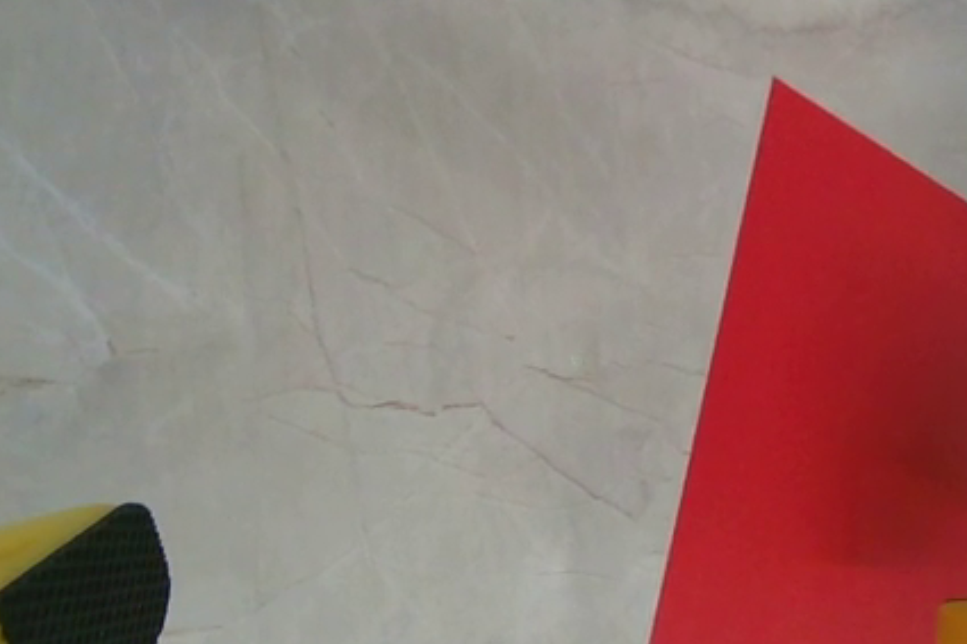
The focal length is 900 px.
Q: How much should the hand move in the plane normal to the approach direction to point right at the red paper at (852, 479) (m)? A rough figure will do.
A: It's 0.09 m to the right and 0.14 m down in the gripper's frame.
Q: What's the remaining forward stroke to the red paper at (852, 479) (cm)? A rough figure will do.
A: About 16 cm.
